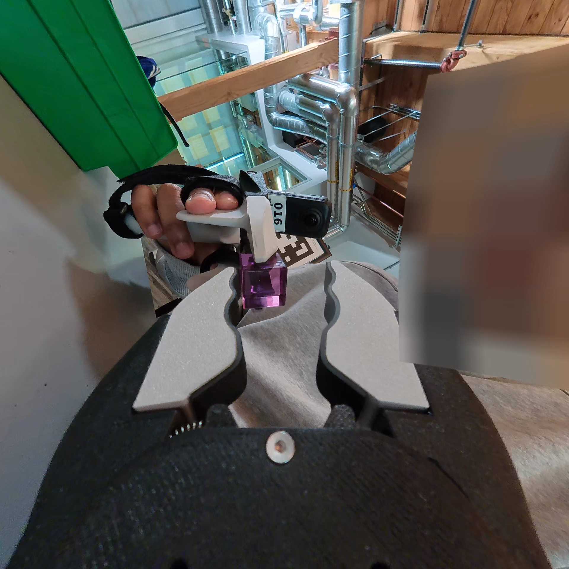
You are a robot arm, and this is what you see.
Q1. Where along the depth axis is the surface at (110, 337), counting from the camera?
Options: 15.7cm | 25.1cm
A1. 15.7cm

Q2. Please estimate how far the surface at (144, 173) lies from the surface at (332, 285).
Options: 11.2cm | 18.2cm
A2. 18.2cm

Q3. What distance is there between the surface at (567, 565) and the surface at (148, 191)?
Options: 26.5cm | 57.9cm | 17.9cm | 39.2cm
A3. 39.2cm

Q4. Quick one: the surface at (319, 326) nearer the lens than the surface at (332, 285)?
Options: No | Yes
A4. No

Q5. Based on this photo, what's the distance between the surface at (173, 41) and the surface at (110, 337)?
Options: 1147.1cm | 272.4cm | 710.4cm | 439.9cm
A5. 710.4cm

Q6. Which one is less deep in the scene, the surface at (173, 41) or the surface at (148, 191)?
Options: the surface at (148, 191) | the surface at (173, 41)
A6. the surface at (148, 191)

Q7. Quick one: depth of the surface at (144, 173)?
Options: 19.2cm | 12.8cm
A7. 19.2cm

